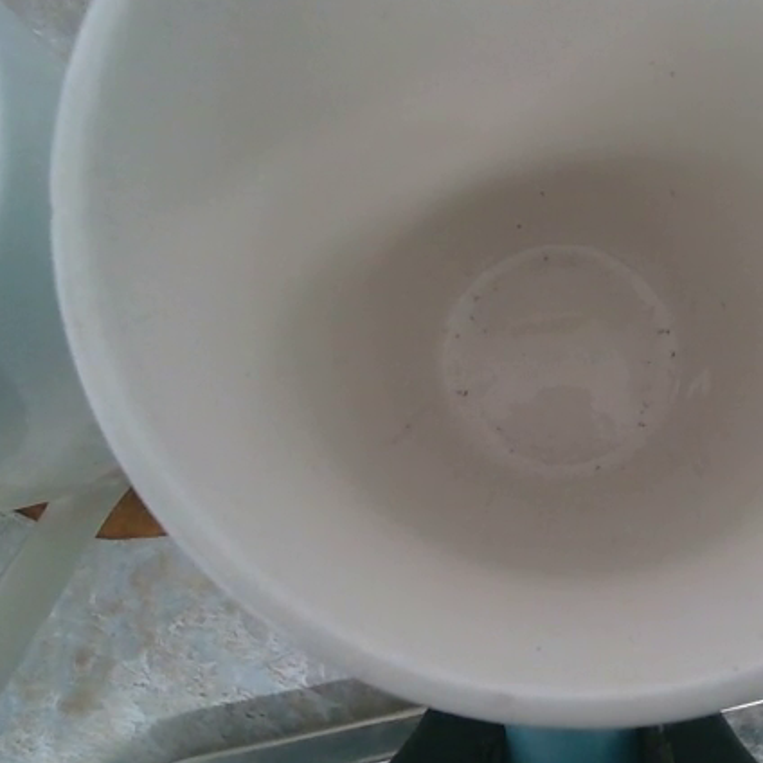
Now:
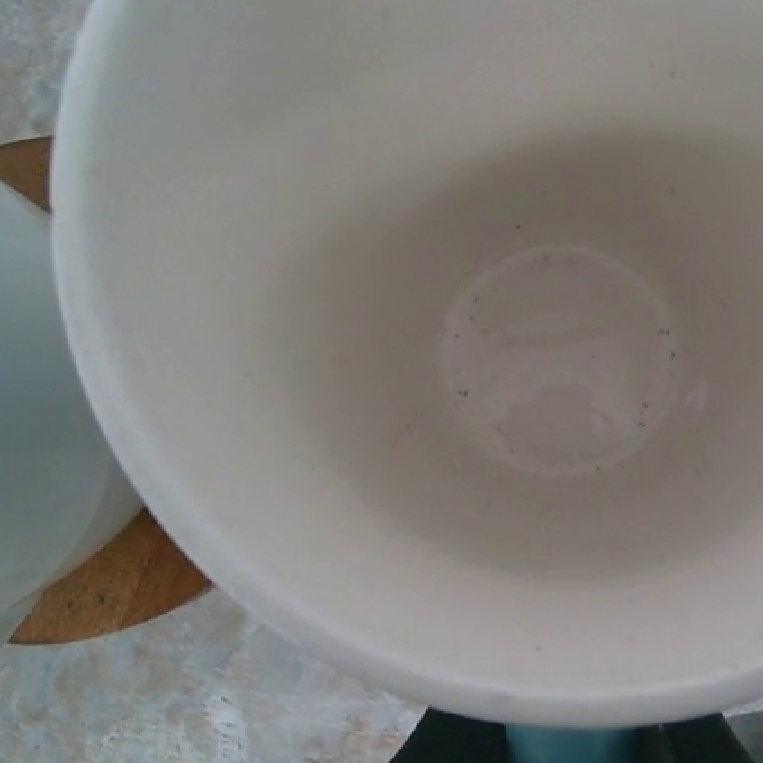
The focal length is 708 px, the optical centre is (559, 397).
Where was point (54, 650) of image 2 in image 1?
[127, 551]
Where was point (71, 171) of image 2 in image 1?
moved
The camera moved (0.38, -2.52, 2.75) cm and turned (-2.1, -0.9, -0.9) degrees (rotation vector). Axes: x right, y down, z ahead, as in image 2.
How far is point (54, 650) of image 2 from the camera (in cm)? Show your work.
Match in image 1: (127, 551)
Lens distortion: small
Without the rotation = (127, 551) rotated by (2.1, 0.9, 0.9) degrees = (143, 516)
Shift in y = 516 - 650 = -134 px
Pixels from centre = 516 - 397 = 119 px
Depth = (focal length * move down - pixels from centre * move ahead) / shift = (708 * (-2.52) - 119 * 2.75) / (-134) = (-1784.16 - 327.25) / (-134) = -2111.41 / (-134) = 15.8 cm
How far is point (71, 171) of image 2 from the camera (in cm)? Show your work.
Match in image 1: it moved, so can't triangulate
Estimated depth: about 5.8 cm
